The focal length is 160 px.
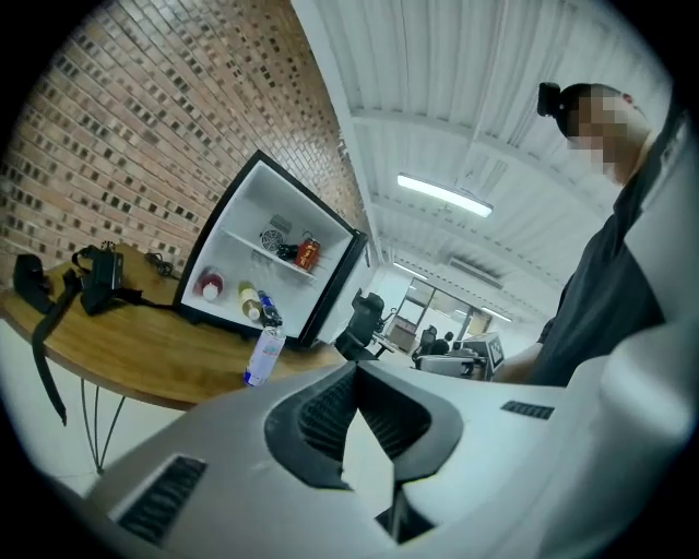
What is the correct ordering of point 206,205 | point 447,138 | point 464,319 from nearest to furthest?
point 206,205 → point 447,138 → point 464,319

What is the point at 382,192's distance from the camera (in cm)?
316.3

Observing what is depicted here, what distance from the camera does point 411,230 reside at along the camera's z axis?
381.1 cm

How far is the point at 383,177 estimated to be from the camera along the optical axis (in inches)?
105.84

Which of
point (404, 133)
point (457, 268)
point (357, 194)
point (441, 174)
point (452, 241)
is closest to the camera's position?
point (404, 133)

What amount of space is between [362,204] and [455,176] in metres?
1.730

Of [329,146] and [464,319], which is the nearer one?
[329,146]

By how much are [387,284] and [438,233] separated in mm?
2197

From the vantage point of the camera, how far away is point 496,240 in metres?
2.497

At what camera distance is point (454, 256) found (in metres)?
3.803

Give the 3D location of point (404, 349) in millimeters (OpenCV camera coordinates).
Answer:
(1748, 2432, 5115)

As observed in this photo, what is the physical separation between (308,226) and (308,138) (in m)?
1.273

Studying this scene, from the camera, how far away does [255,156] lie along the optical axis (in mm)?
350

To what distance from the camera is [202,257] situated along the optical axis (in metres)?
0.345

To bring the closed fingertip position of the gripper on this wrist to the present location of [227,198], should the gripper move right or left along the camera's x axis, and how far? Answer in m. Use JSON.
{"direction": "left", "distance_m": 0.332}

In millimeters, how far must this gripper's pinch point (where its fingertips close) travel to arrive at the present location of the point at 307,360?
567

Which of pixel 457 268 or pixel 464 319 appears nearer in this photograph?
pixel 457 268

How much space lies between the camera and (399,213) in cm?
335.2

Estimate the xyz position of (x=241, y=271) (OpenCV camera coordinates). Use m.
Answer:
(-0.450, -0.025, 0.599)

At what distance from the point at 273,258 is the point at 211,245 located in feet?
0.652

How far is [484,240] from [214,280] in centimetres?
382.2

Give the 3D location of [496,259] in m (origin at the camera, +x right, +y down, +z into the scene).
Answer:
(3.038, -0.384, 2.819)

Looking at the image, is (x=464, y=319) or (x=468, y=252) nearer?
(x=468, y=252)

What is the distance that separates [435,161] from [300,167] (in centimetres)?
173.3

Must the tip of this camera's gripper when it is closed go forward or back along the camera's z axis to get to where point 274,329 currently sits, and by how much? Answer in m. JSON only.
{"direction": "forward", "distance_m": 0.238}

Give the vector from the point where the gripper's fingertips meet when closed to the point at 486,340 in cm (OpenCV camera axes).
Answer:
(24.1, 6.3, 13.6)

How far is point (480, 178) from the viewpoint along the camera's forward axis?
1.640 m
